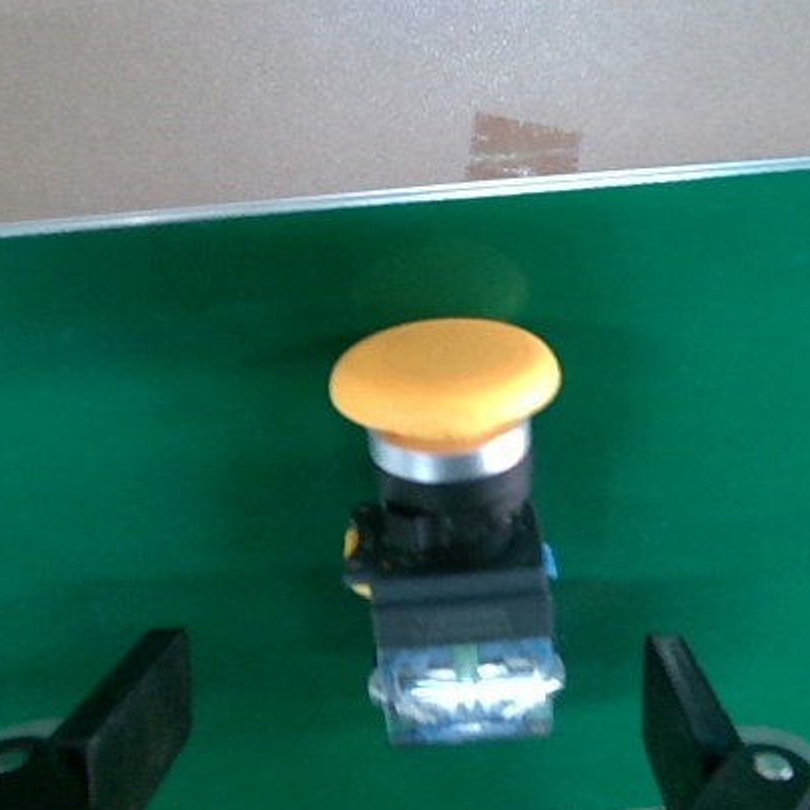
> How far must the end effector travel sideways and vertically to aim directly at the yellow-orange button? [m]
0.004 to the right and 0.061 up
